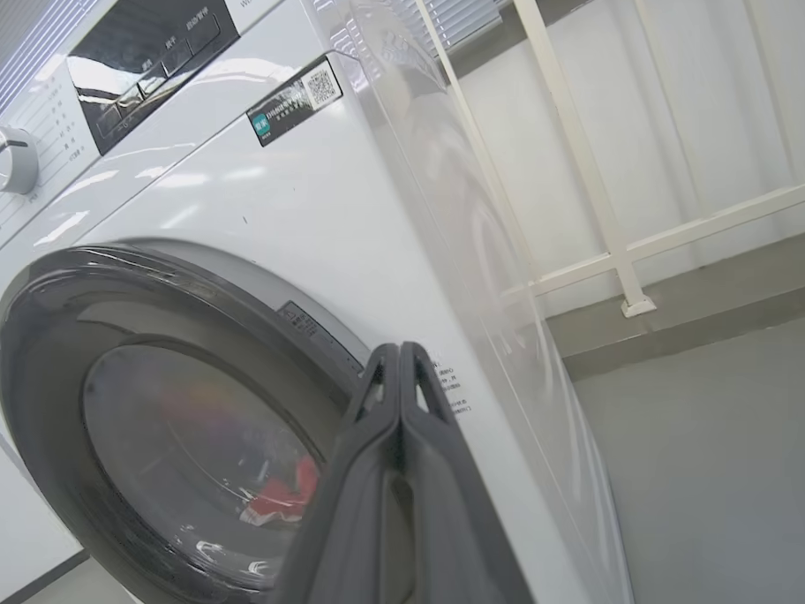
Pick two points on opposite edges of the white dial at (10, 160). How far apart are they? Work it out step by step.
Physical span ≈ 5.8 cm
Edge pixels: (0, 125), (21, 194)
Apparent span = sqrt((21 - 0)^2 + (194 - 125)^2) = 72 px
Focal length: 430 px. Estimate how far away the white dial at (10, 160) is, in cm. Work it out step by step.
Distance from the camera = focal length * physical span / apparent span = 430 * 5.8 / 72 = 34.6 cm
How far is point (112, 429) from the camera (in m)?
0.47
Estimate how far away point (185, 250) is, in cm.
31.4
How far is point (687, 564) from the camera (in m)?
0.55
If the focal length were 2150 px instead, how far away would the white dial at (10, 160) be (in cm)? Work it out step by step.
Distance from the camera = focal length * physical span / apparent span = 2150 * 5.8 / 72 = 173.2 cm
